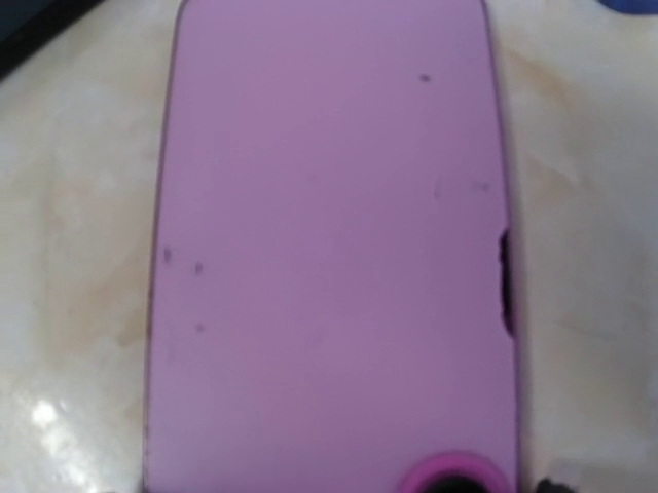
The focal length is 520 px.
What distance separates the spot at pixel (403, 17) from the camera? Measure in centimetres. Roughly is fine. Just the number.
11

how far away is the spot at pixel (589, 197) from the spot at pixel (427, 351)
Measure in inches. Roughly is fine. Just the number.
2

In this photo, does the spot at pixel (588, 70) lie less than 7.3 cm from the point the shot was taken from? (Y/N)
N

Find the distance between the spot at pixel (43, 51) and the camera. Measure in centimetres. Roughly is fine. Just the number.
12

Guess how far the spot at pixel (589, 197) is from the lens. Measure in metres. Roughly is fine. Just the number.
0.11

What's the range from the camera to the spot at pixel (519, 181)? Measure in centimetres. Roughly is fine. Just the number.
11

